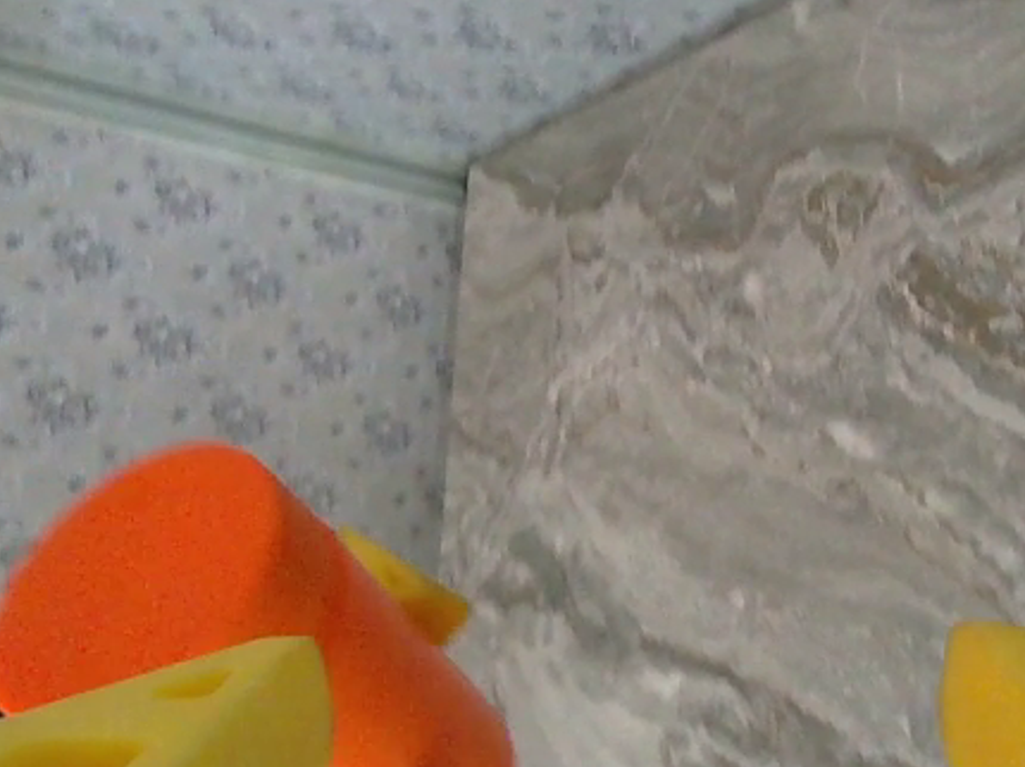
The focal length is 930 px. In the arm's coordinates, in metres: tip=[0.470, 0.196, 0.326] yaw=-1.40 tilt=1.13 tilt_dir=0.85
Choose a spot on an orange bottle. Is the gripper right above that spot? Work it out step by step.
Orange bottle: at (194, 558)
Going straight down, the gripper lands: right of the image
Error right in the image ≈ -0.082 m
Error up in the image ≈ 0.017 m
Image right, in the arm's axes = (cos(yaw), sin(yaw)) = (cos(-1.40), sin(-1.40)) = (0.170, -0.985)
Image up, in the arm's axes = (-sin(yaw), cos(yaw)) = (0.985, 0.170)
Move = error right × image right + error up × image up = -0.082 × (0.170, -0.985) + 0.017 × (0.985, 0.170) = (0.003, 0.084) m
Goal = tip + move = (0.470, 0.196) + (0.003, 0.084) = (0.473, 0.280) m
Distance to move = √(0.003² + 0.084²) = 0.084 m
Lined up (within 0.02 m)? 0.084 ≥ 0.02, so no
